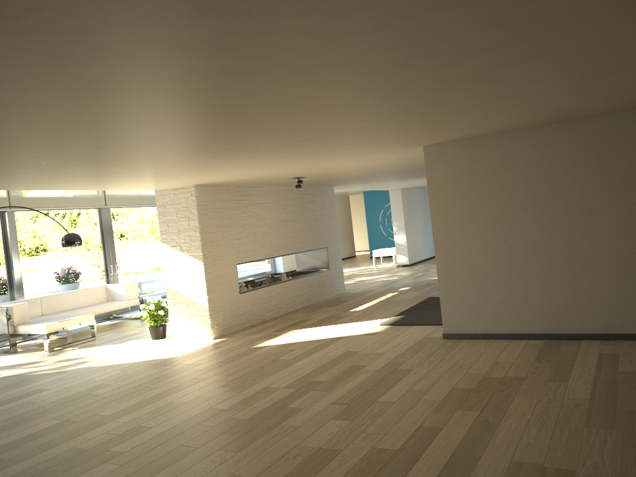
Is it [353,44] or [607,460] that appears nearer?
[353,44]

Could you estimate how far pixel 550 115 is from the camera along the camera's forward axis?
4.44m

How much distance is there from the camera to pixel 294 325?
7.24m

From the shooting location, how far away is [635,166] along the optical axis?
4.63m

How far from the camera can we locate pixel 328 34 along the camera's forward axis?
196 cm

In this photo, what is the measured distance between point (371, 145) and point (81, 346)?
5.01 meters

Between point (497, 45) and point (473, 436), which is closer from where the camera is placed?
point (497, 45)

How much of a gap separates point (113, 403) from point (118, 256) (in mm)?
6672

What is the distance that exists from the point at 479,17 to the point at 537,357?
3360 mm

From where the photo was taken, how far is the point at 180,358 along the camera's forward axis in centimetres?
604

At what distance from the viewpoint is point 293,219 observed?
8.79 meters

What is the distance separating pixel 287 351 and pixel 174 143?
2812mm

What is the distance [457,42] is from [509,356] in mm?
3209

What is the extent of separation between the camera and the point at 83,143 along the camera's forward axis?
3.45 meters

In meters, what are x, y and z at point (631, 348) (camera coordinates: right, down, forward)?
(2.55, 0.95, 4.47)

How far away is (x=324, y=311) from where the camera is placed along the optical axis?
26.8 feet

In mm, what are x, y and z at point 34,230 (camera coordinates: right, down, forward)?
(-4802, -11, 9328)

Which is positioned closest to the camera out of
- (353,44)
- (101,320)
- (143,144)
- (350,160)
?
(353,44)

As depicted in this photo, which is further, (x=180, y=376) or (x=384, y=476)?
(x=180, y=376)

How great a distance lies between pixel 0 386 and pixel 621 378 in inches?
225

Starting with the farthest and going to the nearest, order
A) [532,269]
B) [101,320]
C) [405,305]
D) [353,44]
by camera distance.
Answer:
[101,320] > [405,305] > [532,269] > [353,44]

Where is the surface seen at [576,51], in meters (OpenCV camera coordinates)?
(1.21, -0.84, 2.57)

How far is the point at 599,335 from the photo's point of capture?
15.9 feet
